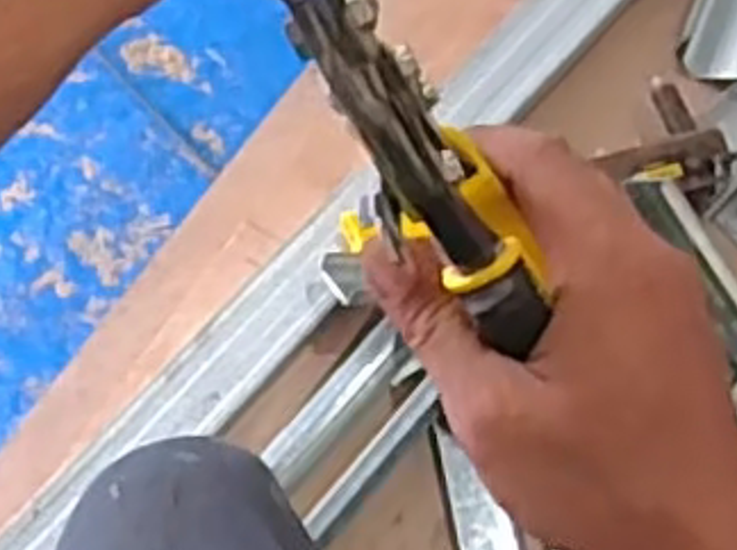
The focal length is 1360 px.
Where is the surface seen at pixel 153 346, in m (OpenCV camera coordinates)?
(-0.132, 0.044, 0.830)

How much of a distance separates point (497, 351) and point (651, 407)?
4.4 centimetres

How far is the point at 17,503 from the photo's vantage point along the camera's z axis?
785 millimetres

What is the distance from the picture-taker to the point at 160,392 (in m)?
0.787

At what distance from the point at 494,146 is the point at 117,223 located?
4.254 feet

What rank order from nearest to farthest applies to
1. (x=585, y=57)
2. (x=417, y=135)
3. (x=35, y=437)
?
(x=417, y=135) < (x=35, y=437) < (x=585, y=57)

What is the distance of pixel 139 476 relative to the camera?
2.114 feet

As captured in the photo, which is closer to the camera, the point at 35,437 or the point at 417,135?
the point at 417,135

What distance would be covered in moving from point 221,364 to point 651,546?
449 mm

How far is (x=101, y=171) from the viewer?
169.5 cm

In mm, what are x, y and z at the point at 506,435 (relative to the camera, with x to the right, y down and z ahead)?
(37, 43, 381)

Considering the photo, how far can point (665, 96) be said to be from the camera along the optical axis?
896 mm

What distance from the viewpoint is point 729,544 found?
0.376 m

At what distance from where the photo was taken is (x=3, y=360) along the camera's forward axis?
158.0 centimetres

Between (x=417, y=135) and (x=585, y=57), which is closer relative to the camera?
(x=417, y=135)

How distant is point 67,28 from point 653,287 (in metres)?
0.199

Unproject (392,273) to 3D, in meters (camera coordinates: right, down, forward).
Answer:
(0.007, -0.001, 0.404)

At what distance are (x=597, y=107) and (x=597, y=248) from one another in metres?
0.548

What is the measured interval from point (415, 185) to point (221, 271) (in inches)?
20.34

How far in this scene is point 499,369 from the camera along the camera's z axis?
38.7cm

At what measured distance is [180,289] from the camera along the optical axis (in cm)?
84.9

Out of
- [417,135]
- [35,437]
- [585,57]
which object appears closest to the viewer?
[417,135]

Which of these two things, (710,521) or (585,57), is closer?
(710,521)
